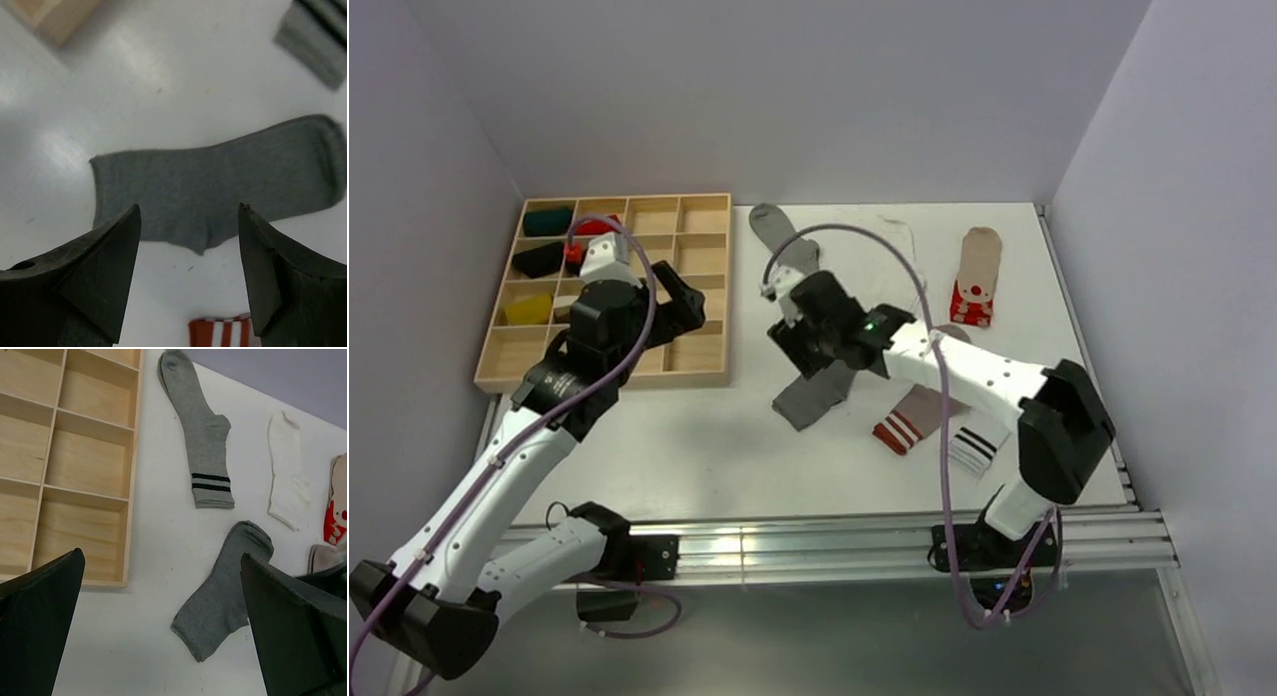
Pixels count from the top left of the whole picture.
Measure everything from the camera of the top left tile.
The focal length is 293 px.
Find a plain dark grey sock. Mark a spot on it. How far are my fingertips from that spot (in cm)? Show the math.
Where the fingertips would meet: at (187, 212), depth ~ 14.9 cm
Plain dark grey sock: at (229, 185), depth ~ 27.9 cm
Forward = object depth - fingertip depth = 27.9 - 14.9 = 13.0 cm
Right of the fingertips ~ 3.5 cm
Down from the fingertips ~ -1.0 cm
Total distance = sqrt(forward**2 + right**2 + down**2) = sqrt(13.0**2 + 3.5**2 + (-1.0)**2) = 13.5 cm
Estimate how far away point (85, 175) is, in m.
0.263
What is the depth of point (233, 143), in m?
0.272
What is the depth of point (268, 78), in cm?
26.8
